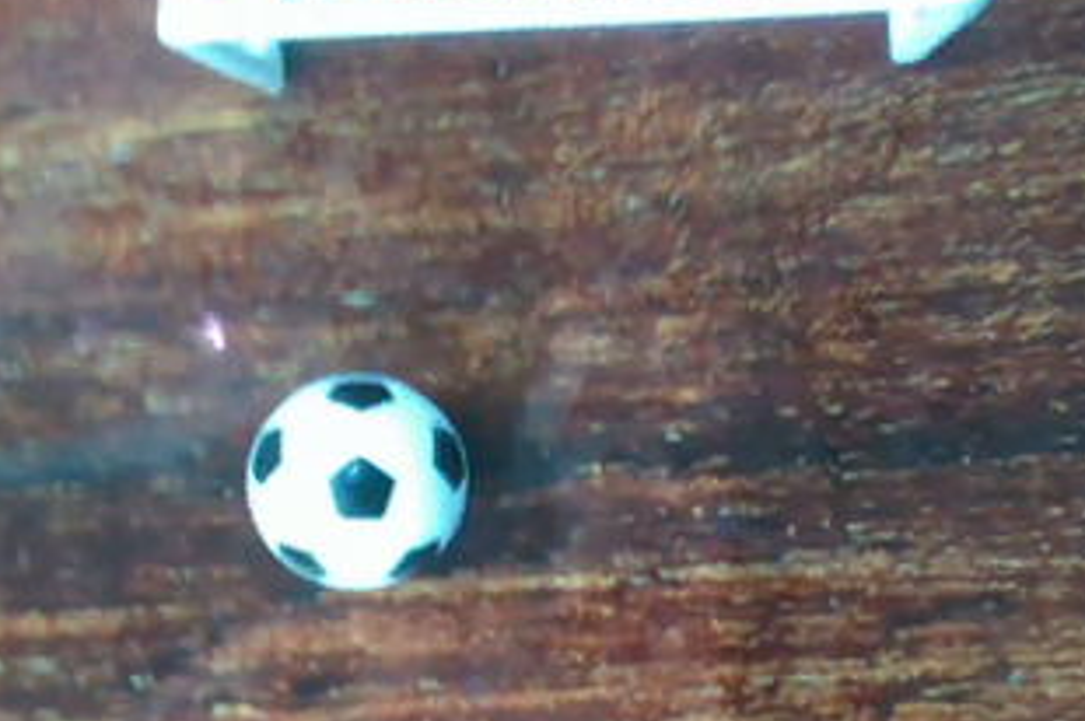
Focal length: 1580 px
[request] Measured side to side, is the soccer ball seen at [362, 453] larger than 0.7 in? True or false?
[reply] true
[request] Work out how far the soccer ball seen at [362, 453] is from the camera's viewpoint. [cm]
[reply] Approximately 25.5 cm.
